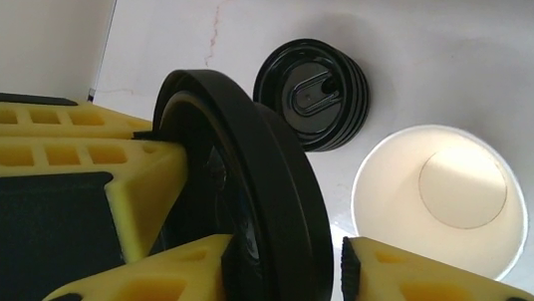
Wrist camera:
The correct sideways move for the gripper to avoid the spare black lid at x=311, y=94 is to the left.
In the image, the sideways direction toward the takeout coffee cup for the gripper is right.
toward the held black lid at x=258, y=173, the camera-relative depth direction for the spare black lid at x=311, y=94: closer
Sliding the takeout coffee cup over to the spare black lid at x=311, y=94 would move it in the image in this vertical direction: up.
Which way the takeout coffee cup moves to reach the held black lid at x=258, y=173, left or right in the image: left.
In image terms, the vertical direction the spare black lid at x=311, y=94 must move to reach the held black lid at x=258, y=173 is down.
